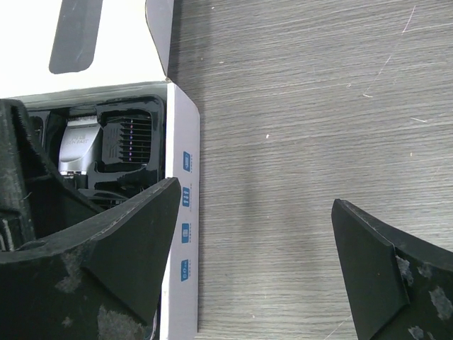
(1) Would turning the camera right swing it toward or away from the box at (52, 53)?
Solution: away from
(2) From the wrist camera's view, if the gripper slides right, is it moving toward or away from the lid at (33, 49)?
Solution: away from
